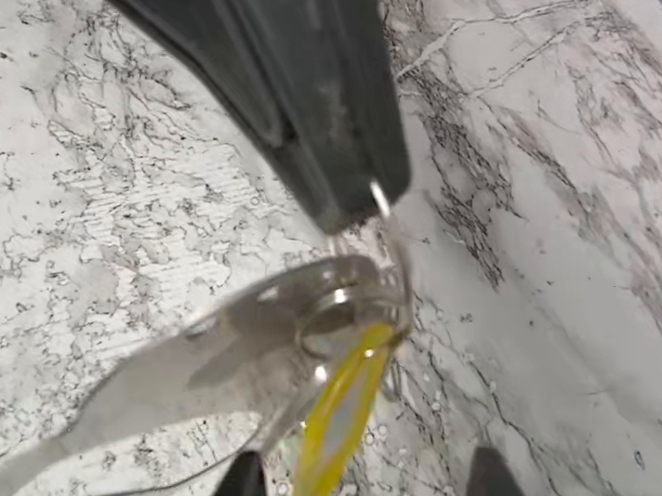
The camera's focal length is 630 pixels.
The surface at x=430, y=228 is farther from the camera than the surface at x=19, y=198 by 5 cm.
Along the camera's viewing axis, the surface at x=228, y=205 is 36 cm out.
From the viewpoint of this photo, the surface at x=592, y=372 is 38 cm away.
From the viewpoint of this photo, the surface at x=149, y=223 is 35 cm away.
The z-distance from the camera to the surface at x=171, y=228 is 35 cm.
Between the surface at x=228, y=205 and the surface at x=592, y=372, the distance is 23 cm.
